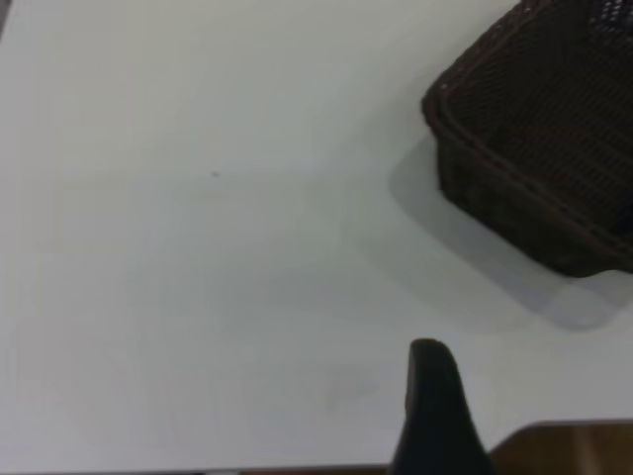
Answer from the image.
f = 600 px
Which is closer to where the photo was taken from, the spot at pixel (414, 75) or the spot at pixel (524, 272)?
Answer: The spot at pixel (524, 272).
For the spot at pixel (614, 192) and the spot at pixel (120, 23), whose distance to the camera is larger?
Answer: The spot at pixel (120, 23).
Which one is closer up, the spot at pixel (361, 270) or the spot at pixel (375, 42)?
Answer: The spot at pixel (361, 270).
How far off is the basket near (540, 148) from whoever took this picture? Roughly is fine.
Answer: Roughly 50cm.
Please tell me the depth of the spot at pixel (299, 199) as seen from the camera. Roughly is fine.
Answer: Roughly 49cm.
